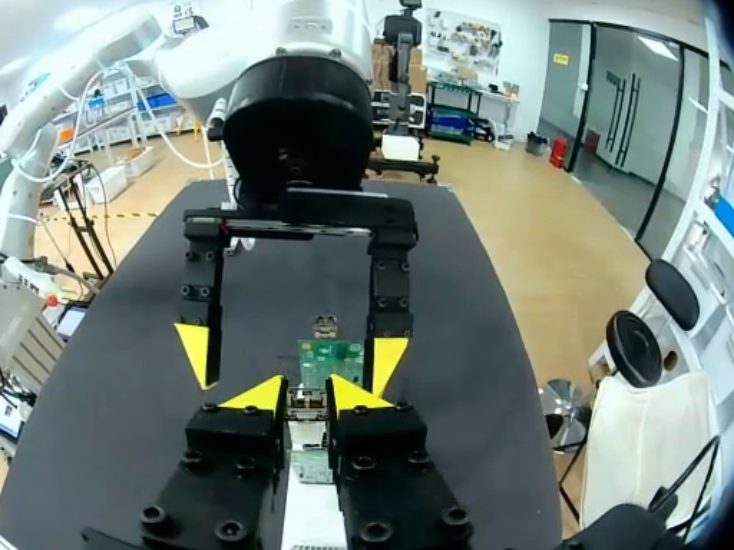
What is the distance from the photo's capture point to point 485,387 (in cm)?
33.1

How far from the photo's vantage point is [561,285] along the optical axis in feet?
5.337

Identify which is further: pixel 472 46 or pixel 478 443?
pixel 472 46

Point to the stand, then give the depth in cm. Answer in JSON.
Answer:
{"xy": [308, 526], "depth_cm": 19.7}

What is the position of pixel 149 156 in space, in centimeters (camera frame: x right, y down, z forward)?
(-238.3, -135.4, 256.1)

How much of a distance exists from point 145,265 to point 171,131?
4157mm

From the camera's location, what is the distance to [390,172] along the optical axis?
8.058 feet

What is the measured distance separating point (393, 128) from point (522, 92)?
2.775 metres

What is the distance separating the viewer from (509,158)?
127.63 inches

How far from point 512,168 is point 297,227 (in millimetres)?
3498

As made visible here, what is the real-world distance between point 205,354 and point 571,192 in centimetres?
371.4

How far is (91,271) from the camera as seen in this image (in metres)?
1.350

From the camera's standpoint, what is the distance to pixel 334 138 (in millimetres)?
122

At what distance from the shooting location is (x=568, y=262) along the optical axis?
1809 millimetres

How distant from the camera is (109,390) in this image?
0.257 metres

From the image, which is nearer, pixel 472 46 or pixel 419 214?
pixel 419 214

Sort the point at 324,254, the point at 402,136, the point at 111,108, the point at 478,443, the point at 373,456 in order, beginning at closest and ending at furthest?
the point at 373,456 < the point at 478,443 < the point at 324,254 < the point at 402,136 < the point at 111,108

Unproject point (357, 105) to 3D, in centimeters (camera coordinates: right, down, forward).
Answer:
(-0.2, -7.1, 11.3)
